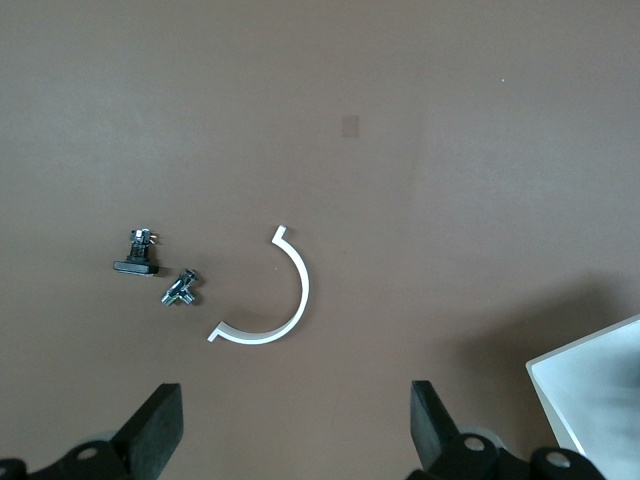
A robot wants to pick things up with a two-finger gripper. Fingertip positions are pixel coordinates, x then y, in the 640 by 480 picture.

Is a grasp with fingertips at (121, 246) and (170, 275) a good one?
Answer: Yes

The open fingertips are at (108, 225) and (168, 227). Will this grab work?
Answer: No

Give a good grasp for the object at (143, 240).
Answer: [[111, 259], [167, 266]]

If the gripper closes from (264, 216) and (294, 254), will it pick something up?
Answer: No

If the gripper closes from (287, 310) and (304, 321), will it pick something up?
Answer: Yes

